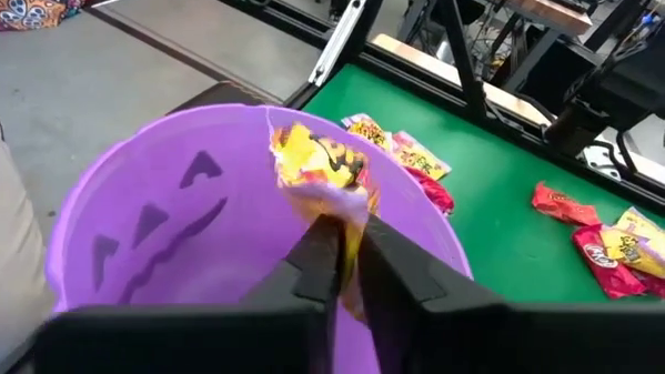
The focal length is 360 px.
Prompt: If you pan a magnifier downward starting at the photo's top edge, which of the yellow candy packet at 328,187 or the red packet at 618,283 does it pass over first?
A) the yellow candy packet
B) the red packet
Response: A) the yellow candy packet

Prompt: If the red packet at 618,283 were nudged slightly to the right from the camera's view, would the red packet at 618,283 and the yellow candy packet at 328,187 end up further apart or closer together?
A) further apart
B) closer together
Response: A) further apart

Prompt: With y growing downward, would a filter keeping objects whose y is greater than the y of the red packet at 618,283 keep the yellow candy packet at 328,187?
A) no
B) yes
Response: A) no

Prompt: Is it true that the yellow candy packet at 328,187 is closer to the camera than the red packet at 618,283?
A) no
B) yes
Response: B) yes

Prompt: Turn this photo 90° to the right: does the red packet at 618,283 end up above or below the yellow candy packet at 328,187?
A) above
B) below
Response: B) below

